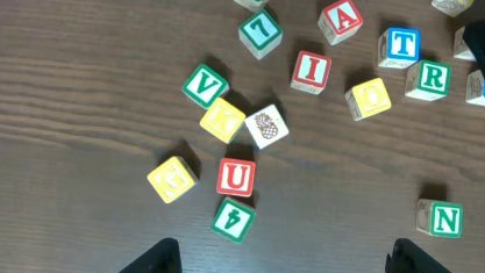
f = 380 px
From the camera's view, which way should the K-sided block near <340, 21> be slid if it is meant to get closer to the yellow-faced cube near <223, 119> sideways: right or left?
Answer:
left
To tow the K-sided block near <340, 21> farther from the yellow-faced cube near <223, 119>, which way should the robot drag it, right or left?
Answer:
right
